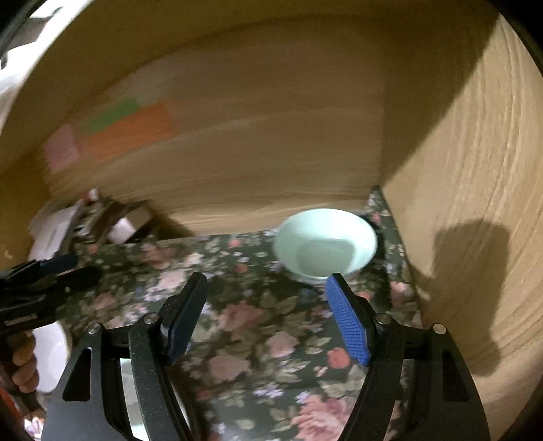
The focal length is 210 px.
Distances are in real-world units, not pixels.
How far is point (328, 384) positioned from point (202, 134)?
35.5 centimetres

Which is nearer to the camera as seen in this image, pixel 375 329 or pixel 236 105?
pixel 375 329

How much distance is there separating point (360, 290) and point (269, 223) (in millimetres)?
193

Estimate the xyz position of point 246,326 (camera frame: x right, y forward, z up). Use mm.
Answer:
(-24, 242, -128)

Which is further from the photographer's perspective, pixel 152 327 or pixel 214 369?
pixel 214 369

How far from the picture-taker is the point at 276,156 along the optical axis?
0.974ft

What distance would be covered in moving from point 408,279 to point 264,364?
7.67 inches

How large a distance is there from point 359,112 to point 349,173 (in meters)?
0.10

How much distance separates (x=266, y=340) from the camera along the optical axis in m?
0.22

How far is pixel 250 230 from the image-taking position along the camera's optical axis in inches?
15.01

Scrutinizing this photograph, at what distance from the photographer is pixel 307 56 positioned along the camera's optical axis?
0.20 meters

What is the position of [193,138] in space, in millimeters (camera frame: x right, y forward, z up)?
(-106, 280, 128)

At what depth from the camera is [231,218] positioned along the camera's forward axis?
1.223 feet

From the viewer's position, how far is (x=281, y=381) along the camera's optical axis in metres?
0.18

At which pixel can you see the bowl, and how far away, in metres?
[323,244], 0.330 metres

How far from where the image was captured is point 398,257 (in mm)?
224

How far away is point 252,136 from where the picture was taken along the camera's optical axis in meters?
0.28

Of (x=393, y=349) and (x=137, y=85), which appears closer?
(x=393, y=349)

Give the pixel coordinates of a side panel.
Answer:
(475, 203)
